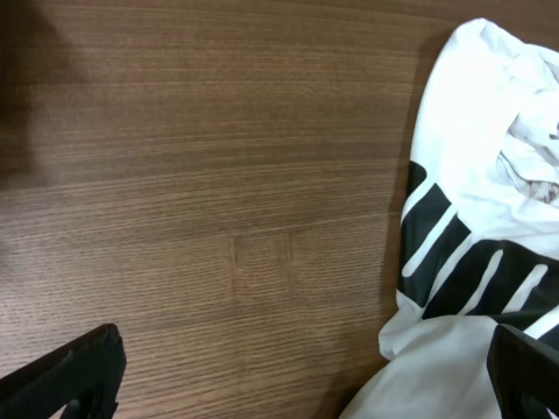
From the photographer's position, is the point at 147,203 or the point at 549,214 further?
the point at 549,214

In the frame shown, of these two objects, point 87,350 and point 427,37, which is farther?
point 427,37

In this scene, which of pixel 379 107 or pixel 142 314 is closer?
pixel 142 314

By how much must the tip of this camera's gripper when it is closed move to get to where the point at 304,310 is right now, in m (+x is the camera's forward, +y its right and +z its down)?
(0.147, 0.010, 0.031)

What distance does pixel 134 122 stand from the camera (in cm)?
25.2

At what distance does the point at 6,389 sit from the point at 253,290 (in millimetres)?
176

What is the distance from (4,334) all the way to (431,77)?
0.334 meters

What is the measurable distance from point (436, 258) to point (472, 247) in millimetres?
33

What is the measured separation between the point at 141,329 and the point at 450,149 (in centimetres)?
25.2

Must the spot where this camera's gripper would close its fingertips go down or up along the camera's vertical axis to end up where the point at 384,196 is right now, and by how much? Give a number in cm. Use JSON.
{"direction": "up", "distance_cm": 4.4}

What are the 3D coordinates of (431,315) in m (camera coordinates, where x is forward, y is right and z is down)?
(0.248, 0.103, 0.072)

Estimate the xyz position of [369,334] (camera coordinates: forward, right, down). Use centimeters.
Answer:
(24.6, 6.0, 8.3)

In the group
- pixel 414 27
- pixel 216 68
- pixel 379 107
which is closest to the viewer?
pixel 216 68

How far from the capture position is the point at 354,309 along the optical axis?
0.248 metres

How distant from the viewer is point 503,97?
0.306m

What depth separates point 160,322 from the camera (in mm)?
224

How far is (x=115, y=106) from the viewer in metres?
0.252

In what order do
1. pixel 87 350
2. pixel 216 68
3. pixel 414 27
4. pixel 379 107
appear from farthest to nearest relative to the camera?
pixel 414 27 → pixel 379 107 → pixel 216 68 → pixel 87 350

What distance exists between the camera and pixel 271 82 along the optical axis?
0.920 feet

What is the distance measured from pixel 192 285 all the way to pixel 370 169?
15.0cm

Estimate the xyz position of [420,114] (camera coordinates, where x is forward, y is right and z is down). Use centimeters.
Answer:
(29.2, 11.3, -7.6)

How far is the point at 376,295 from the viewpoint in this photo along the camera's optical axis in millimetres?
254

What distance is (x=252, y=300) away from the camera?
237 millimetres

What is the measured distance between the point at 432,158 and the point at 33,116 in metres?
0.272

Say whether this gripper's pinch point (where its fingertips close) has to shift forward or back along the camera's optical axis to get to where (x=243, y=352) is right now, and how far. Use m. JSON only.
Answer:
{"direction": "forward", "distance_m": 0.134}

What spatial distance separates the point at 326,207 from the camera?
26.3cm

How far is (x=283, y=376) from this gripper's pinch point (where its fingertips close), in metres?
0.150
